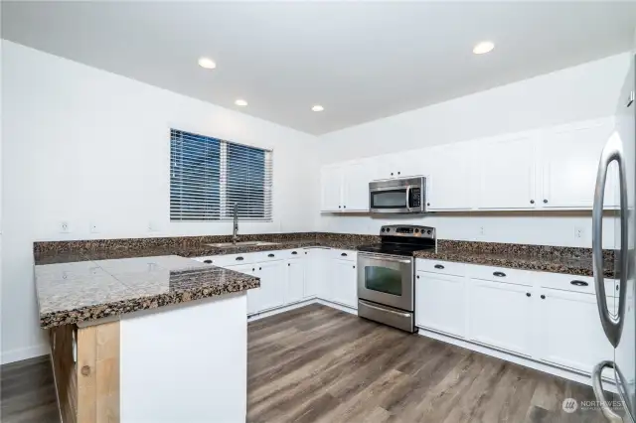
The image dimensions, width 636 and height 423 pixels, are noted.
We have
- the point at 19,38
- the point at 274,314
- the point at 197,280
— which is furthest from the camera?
the point at 274,314

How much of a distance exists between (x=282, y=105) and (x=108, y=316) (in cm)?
319

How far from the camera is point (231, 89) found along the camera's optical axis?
3.30 meters

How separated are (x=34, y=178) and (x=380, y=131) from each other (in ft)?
12.5

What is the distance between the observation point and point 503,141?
115 inches

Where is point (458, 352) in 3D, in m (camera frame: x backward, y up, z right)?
(-2.77, -1.29, 1.29)

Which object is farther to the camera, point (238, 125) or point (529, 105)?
point (238, 125)

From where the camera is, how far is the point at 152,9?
201 cm

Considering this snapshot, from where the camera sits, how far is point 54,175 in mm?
2631

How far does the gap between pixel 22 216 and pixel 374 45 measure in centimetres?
319

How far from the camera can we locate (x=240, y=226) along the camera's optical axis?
405 cm

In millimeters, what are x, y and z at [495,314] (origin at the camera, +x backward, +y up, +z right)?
(-2637, -900, 1552)

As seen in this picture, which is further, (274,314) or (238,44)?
(274,314)

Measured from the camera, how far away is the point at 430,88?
10.6 ft

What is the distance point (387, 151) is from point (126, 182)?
3.15 m

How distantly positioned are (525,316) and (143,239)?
362 cm

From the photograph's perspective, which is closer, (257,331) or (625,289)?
(625,289)

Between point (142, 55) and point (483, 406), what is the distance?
374 cm

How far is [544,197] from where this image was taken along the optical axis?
8.79 feet

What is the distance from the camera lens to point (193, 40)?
2.35 metres

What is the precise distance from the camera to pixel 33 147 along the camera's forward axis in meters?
2.54

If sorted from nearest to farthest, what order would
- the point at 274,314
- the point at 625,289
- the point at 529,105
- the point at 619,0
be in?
the point at 625,289
the point at 619,0
the point at 529,105
the point at 274,314

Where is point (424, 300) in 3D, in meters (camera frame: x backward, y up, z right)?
(-3.11, -0.92, 1.10)
